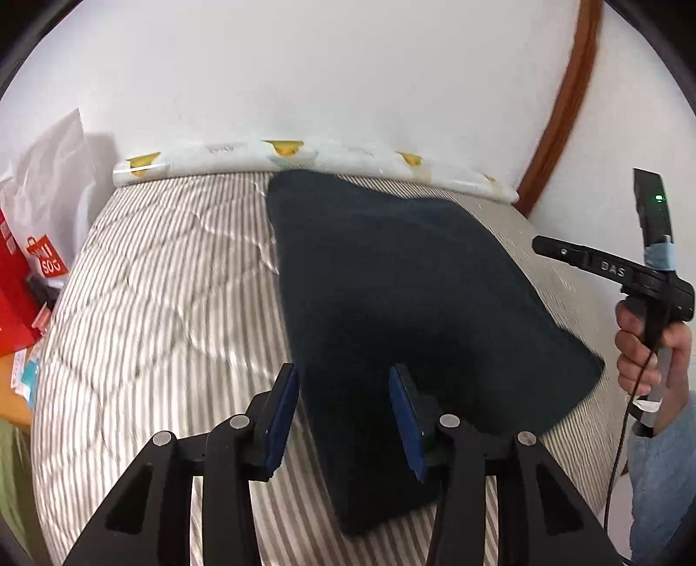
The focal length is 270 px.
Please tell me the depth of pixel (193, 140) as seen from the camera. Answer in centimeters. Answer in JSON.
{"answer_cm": 32.9}
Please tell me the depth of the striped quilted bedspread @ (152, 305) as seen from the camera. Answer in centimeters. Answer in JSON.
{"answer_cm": 18.8}
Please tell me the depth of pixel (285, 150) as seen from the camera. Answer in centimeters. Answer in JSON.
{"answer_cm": 36.7}
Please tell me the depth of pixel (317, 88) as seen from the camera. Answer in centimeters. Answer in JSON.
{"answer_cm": 33.3}
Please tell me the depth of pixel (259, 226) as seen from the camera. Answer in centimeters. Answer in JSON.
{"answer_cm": 28.2}
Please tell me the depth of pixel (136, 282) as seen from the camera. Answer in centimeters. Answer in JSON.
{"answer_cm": 19.7}
